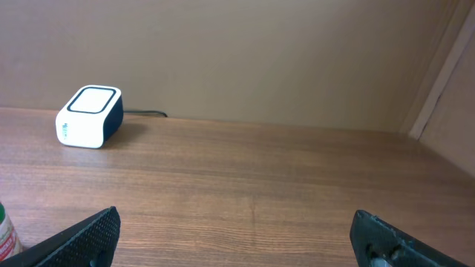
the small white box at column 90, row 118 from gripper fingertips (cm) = 44.3
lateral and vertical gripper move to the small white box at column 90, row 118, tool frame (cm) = left by 27.1; down by 8.8
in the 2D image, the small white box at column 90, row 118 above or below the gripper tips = above
